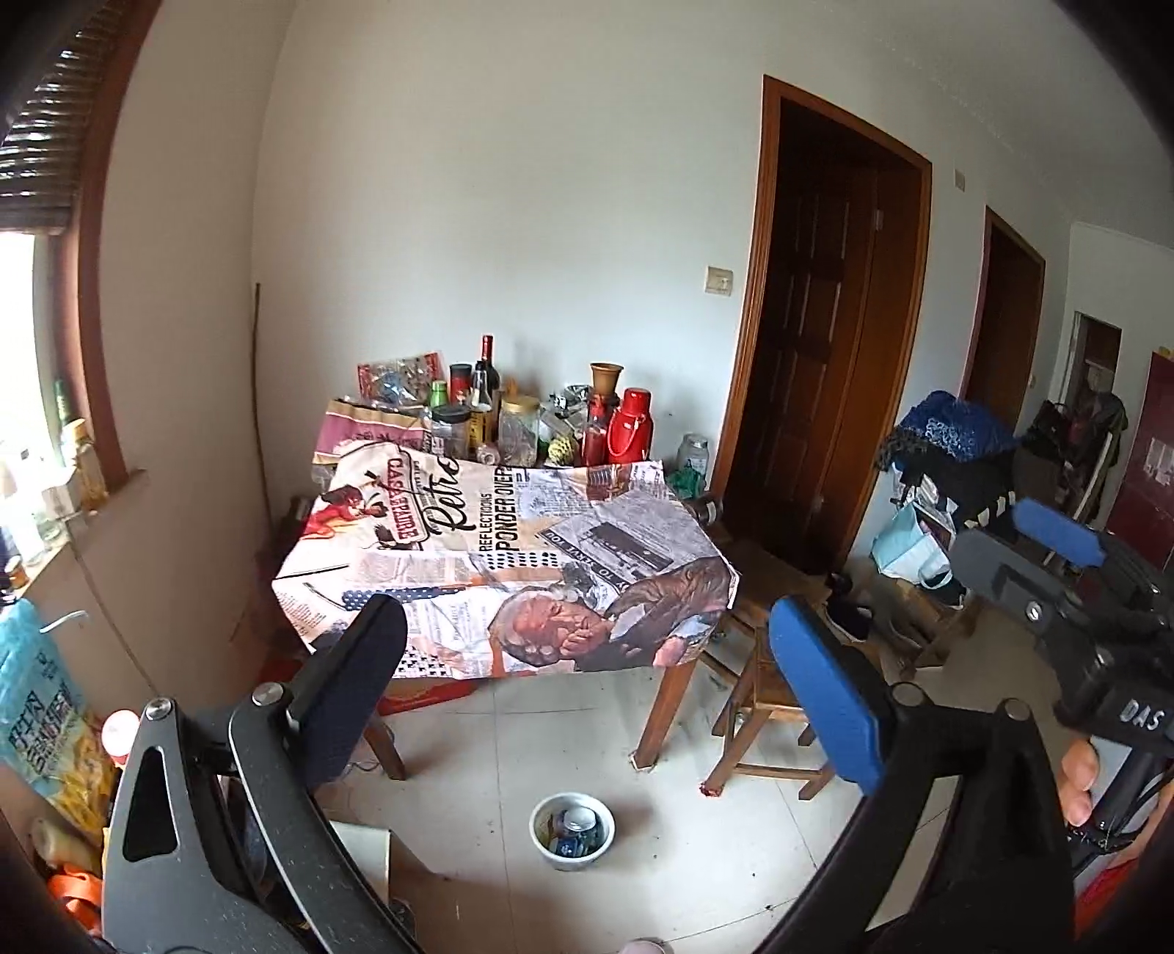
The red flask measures 105mm across.
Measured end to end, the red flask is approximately 174mm.
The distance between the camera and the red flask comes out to 1026mm.
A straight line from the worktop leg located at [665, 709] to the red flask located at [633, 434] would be 635mm long.
